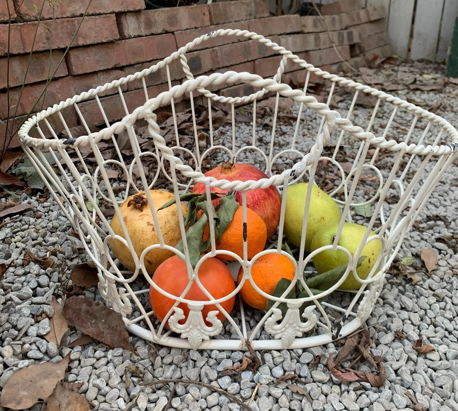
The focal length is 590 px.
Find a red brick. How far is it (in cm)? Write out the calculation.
Position in the image: (119, 53)
Edge pixels: (67, 63), (174, 43)
Apparent span = √((174 - 67)² + (63 - 43)²) = 109 px
True span ≈ 17.4 cm
Depth = focal length × true span / apparent span = 590 × 17.4 / 109 = 94.2 cm
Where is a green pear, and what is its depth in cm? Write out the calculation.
Position in the image: (340, 256)
Edge pixels: (311, 243), (376, 259)
Apparent span = √((376 - 311)² + (259 - 243)²) = 67 px
True span ≈ 7.3 cm
Depth = focal length × true span / apparent span = 590 × 7.3 / 67 = 64.3 cm
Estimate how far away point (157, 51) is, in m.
0.994
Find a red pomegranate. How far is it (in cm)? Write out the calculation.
Position in the image: (254, 196)
Edge pixels: (213, 168), (279, 214)
Apparent span = √((279 - 213)² + (214 - 168)²) = 80 px
True span ≈ 9.0 cm
Depth = focal length × true span / apparent span = 590 × 9.0 / 80 = 66.4 cm
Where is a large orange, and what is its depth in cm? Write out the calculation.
Position in the image: (180, 281)
Edge pixels: (149, 290), (234, 284)
Apparent span = √((234 - 149)² + (290 - 284)²) = 85 px
True span ≈ 8.4 cm
Depth = focal length × true span / apparent span = 590 × 8.4 / 85 = 58.3 cm
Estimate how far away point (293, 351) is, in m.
0.600
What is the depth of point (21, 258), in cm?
68.4
